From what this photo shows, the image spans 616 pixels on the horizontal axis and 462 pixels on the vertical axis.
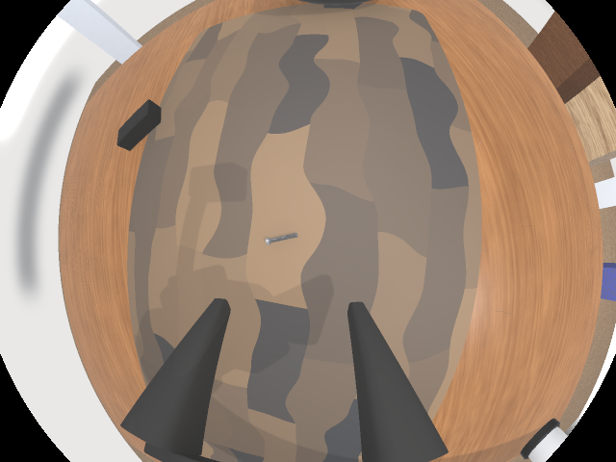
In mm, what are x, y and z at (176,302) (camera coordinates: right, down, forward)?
(-112, 61, 144)

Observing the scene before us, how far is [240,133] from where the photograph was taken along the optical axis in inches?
5.66

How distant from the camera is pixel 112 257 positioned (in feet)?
0.550

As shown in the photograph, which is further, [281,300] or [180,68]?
[180,68]

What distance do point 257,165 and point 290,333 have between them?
4.70 inches

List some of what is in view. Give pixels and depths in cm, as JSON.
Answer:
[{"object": "block", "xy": [139, 125], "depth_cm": 14.8}, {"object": "bolt", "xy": [280, 238], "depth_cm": 12.9}]

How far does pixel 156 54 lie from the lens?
0.196 meters

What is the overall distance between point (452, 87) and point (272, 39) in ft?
0.604

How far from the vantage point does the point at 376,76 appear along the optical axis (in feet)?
0.425

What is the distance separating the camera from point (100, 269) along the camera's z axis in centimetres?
17.3

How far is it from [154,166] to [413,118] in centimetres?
23.5

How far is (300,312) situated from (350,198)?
0.080 m

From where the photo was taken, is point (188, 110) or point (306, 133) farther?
point (188, 110)

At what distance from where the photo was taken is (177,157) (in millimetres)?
154

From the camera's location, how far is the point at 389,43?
0.425 feet

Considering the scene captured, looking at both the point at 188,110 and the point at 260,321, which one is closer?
the point at 260,321

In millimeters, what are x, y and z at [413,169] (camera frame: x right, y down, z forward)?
(71, -41, 122)

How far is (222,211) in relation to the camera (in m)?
0.141
